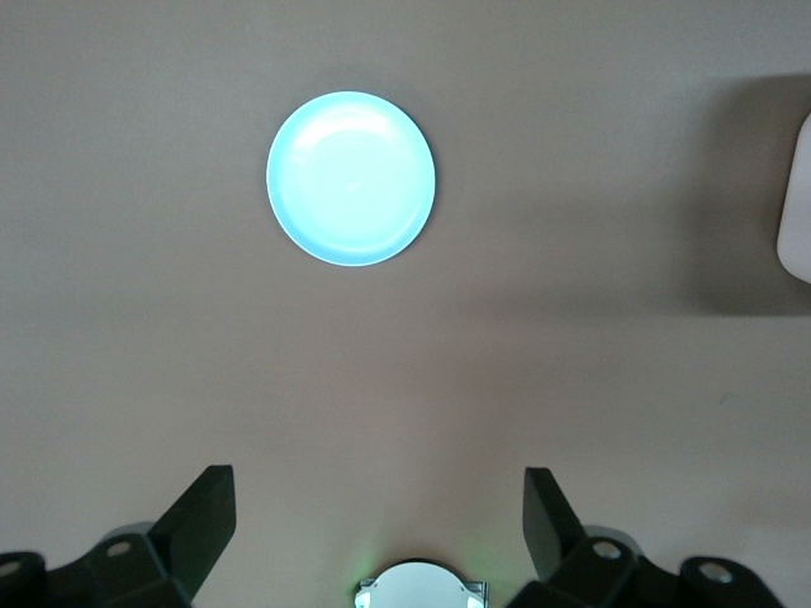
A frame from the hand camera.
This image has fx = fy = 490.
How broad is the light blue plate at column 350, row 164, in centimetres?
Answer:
18.4 cm
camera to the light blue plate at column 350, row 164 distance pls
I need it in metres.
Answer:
0.540 m
